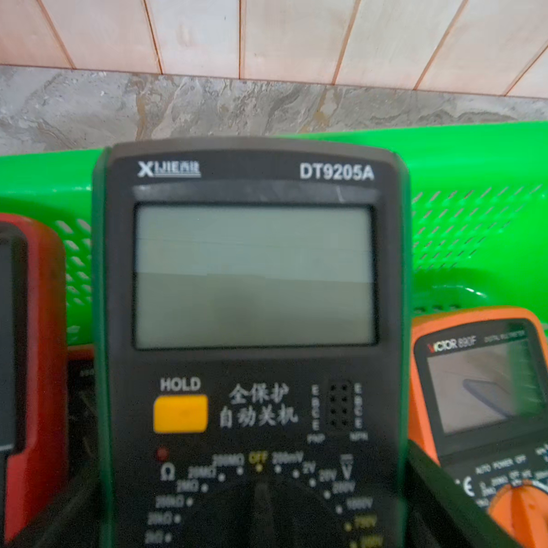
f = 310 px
1. Shifting the gripper to the camera's right: is that moving closer to the orange multimeter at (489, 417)?
[A] yes [B] no
[A]
2. If the green meter slides left in the image, does the sideways gap between it and the orange multimeter get smaller?
[A] yes [B] no
[B]
3. If a depth map placed the green meter at the distance where the orange multimeter really is, would the mapped distance for the green meter be too high or too low?
[A] too high [B] too low
[A]
4. If the camera may only move in a straight line, which of the green meter or the orange multimeter is the longer trip to bump?
[A] the orange multimeter [B] the green meter
[A]
